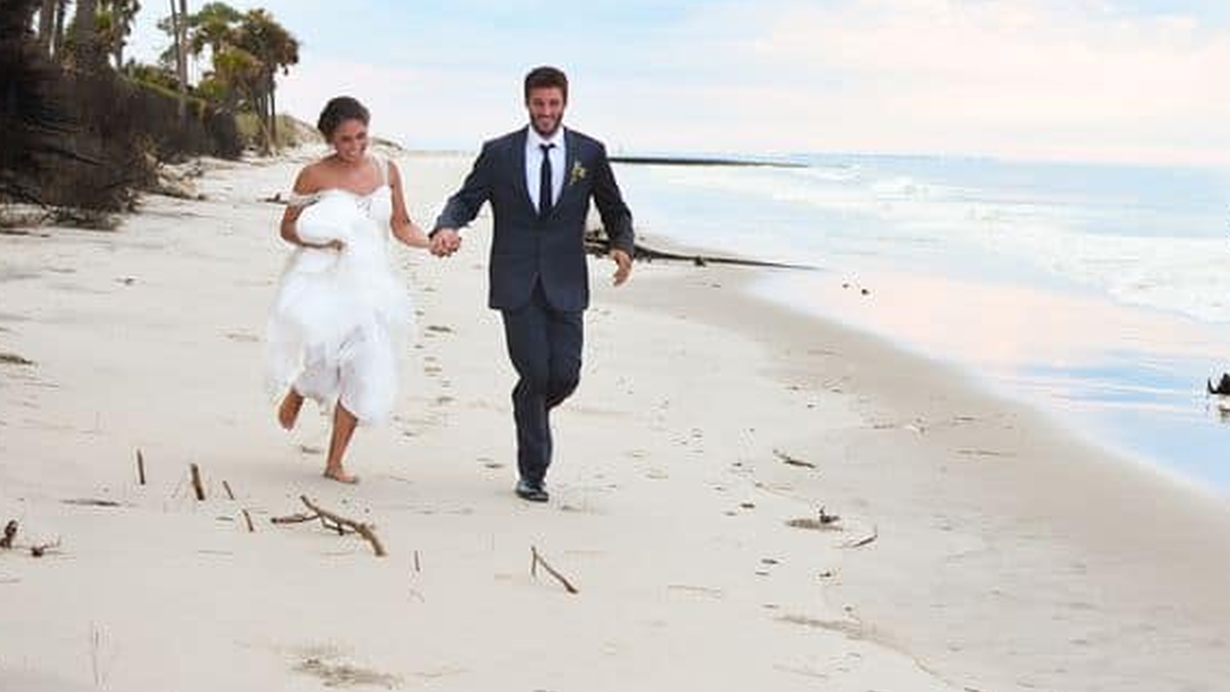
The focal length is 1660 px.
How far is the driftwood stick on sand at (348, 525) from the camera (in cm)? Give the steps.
Edge pixels: (299, 497), (386, 548)
Actual size ≈ 34.5 cm
Size in pixels = √((386 − 299)² + (548 − 497)²) = 101 px
Depth = focal length × actual size ÷ size in pixels = 1660 × 34.5 ÷ 101 = 567.0 cm
